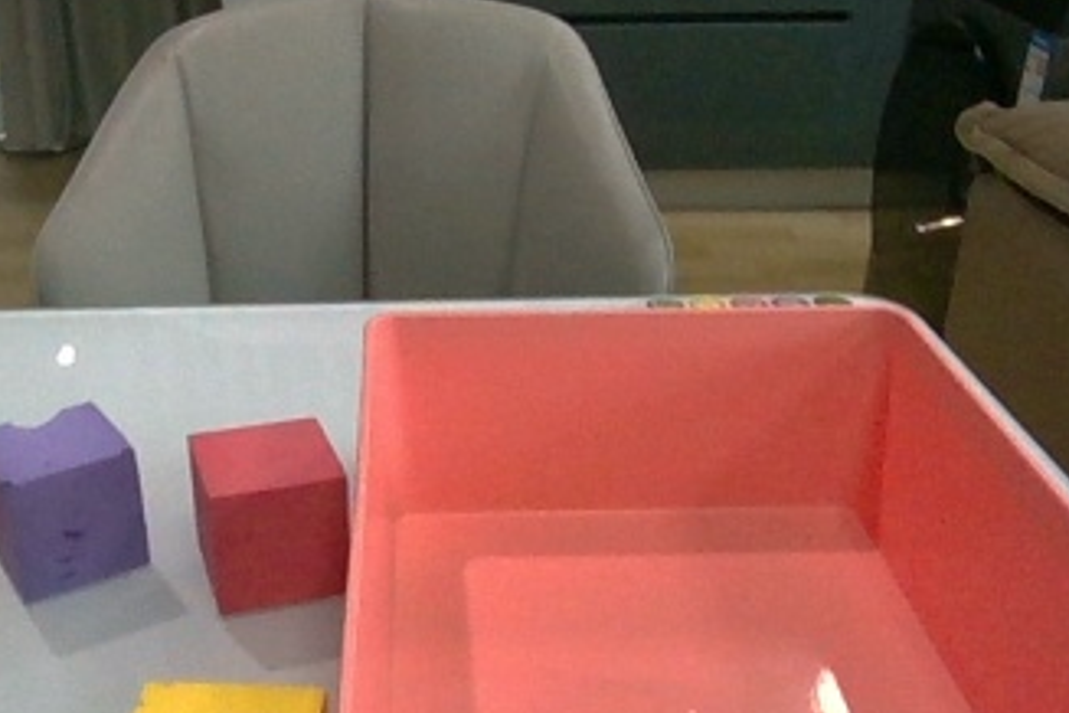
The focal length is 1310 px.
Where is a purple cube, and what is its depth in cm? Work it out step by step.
Location: (57, 482)
Endpoints: (43, 424), (84, 582)
Apparent size = √((84 - 43)² + (582 - 424)²) = 163 px
Physical size ≈ 7.3 cm
Distance = focal length × physical size / apparent size = 1310 × 7.3 / 163 = 58.7 cm
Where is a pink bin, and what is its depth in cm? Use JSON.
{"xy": [750, 662], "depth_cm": 53.0}
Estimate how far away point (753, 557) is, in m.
0.596
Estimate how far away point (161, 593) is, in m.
0.584
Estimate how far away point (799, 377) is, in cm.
60.0
